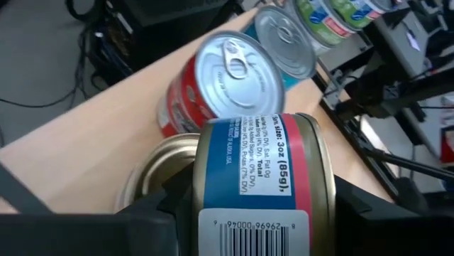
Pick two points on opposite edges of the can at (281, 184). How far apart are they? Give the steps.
Physical size ≈ 4.5 cm
Edges: (193, 185), (334, 184)
Size in pixels = sqrt((334 - 193)^2 + (185 - 184)^2) = 141 px
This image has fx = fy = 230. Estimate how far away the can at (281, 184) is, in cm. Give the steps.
Depth = focal length * physical size / size in pixels = 230 * 4.5 / 141 = 7.3 cm
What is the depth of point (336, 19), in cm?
25.4
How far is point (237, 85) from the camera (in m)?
0.18
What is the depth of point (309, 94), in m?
0.41
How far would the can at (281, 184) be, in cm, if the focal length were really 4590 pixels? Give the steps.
Depth = focal length * physical size / size in pixels = 4590 * 4.5 / 141 = 146.5 cm
